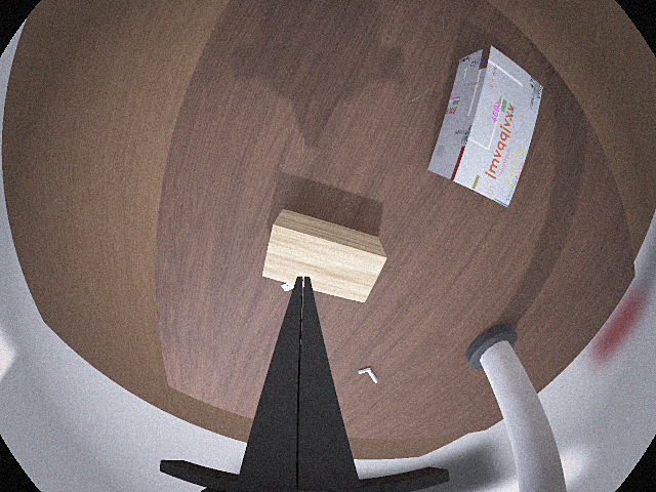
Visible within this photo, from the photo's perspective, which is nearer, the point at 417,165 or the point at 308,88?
the point at 308,88

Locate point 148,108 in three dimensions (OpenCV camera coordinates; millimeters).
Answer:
(-967, -741, 848)

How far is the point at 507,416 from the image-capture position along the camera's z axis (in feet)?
0.57

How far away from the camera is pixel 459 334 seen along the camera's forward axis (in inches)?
10.79

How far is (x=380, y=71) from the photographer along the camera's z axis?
0.15m

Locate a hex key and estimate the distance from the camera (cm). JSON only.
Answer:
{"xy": [370, 373], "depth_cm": 29.9}

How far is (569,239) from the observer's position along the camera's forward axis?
0.21 metres

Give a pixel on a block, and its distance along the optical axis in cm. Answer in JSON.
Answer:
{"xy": [323, 255], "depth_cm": 17.6}

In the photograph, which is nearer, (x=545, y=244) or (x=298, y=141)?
(x=298, y=141)

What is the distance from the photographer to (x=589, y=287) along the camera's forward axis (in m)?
0.25

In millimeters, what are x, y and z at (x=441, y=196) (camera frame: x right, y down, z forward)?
(102, -45, 192)

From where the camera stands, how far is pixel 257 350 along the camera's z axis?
28.6 centimetres

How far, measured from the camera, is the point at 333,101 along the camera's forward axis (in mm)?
159

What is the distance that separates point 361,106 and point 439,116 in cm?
6.7

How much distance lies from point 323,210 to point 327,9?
0.18m

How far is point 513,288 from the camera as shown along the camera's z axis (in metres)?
0.24

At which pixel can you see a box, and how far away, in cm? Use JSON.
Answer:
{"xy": [488, 125], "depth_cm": 11.8}

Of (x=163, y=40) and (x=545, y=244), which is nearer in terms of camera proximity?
(x=545, y=244)

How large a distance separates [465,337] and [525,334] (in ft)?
0.49

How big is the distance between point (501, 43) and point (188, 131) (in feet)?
1.00
